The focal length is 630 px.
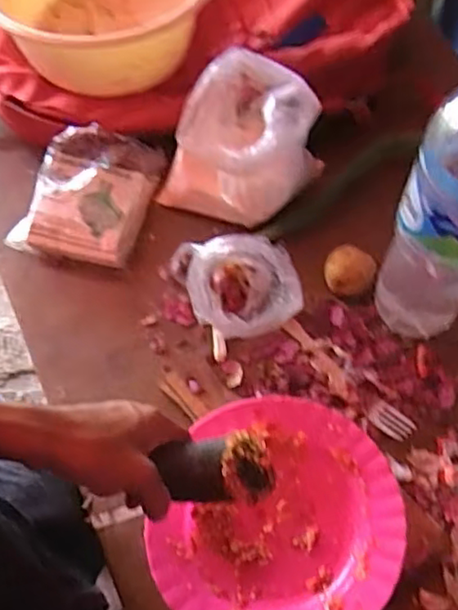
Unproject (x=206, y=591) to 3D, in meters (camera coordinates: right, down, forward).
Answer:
(-0.020, 0.245, 0.525)

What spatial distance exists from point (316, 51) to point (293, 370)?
14.44 inches

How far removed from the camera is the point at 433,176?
46.5 cm

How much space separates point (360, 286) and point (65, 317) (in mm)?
305

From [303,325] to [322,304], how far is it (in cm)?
3.0

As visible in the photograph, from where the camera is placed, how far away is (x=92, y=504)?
23.25 inches

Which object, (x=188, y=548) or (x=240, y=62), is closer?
(x=188, y=548)

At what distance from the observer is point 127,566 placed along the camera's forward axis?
0.566m

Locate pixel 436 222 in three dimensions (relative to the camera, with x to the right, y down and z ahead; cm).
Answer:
(15.2, -6.0, 46.2)

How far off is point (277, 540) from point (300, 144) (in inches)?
15.05

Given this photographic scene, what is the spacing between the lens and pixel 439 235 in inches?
18.52

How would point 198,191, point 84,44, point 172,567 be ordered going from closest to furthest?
1. point 172,567
2. point 84,44
3. point 198,191

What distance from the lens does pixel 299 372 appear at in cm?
63.8

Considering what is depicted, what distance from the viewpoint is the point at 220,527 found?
55.5 cm

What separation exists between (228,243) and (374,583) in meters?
0.325

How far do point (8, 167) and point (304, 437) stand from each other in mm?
467

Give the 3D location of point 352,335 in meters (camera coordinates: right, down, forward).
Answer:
(0.127, 0.032, 0.647)

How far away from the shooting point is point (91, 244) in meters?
0.681

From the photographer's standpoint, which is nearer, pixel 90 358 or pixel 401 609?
pixel 401 609

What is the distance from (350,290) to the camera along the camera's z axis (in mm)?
643

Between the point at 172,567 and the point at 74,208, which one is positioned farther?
the point at 74,208

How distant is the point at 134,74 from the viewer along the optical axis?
27.89 inches

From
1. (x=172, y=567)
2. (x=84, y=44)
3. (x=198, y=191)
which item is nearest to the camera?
(x=172, y=567)
